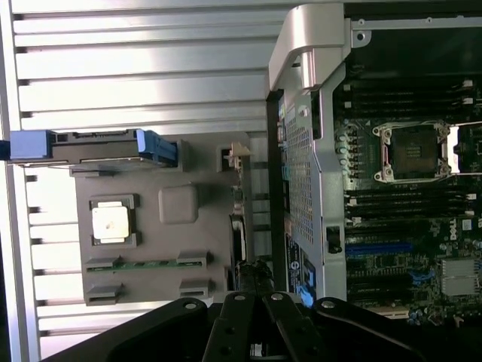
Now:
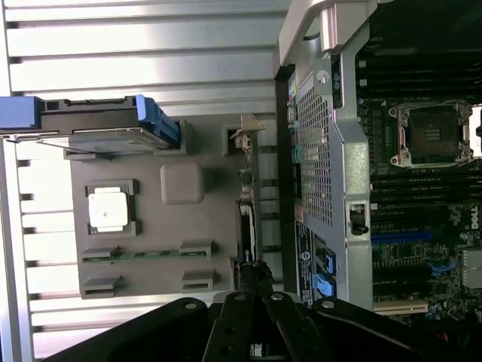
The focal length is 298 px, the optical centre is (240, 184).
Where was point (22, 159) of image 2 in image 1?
[30, 174]
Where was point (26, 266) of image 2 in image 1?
[34, 275]
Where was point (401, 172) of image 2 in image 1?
[384, 187]
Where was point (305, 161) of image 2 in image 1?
[292, 179]
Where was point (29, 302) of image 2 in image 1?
[36, 308]
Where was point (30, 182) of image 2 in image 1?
[38, 196]
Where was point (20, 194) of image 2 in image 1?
[28, 208]
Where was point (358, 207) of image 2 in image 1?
[334, 228]
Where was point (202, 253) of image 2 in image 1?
[198, 263]
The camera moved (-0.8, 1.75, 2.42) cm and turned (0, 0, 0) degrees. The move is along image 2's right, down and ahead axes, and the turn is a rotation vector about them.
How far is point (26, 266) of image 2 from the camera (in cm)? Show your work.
Same point in image 1: (34, 275)
Lens distortion: small
Corrected for the turn = (34, 275) rotated by (0, 0, 0) degrees = (34, 275)
Shift in y = 275 - 266 = 9 px, too small to triangulate
Estimated depth ~ 35.2 cm
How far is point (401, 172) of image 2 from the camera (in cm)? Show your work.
Same point in image 1: (384, 187)
Lens distortion: small
Corrected for the turn = (384, 187) rotated by (0, 0, 0) degrees = (384, 187)
Shift in x = 384 - 401 = -17 px
Pixels from centre = 384 - 240 = 144 px
Depth = (focal length * move right - pixels from centre * move ahead) / shift = (298 * (-0.8) - 144 * 2.42) / (-17) = (-238.4 - 348.48) / (-17) = -586.88 / (-17) = 34.5 cm
